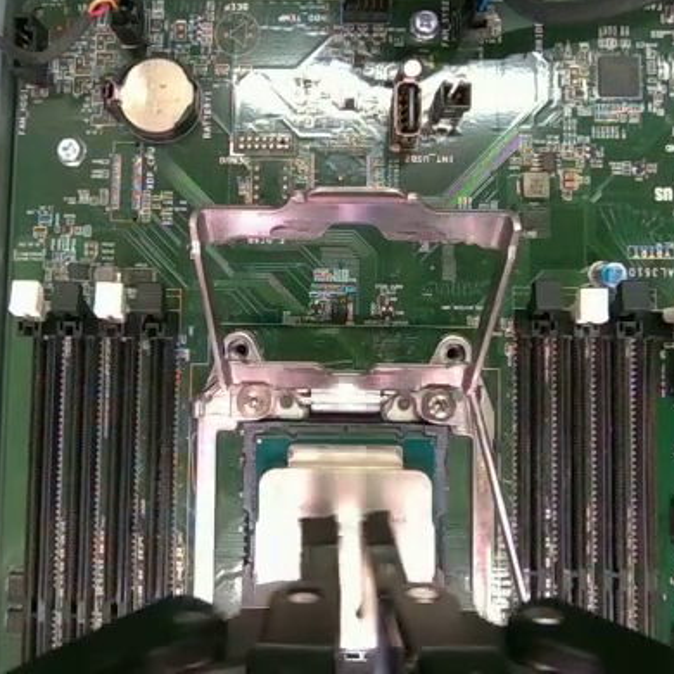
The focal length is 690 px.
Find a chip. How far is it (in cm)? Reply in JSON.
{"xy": [619, 69], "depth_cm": 18.2}
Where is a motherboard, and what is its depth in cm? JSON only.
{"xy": [363, 242], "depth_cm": 18.0}
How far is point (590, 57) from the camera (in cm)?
18.3
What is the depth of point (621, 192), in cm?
18.0
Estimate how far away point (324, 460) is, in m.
0.169
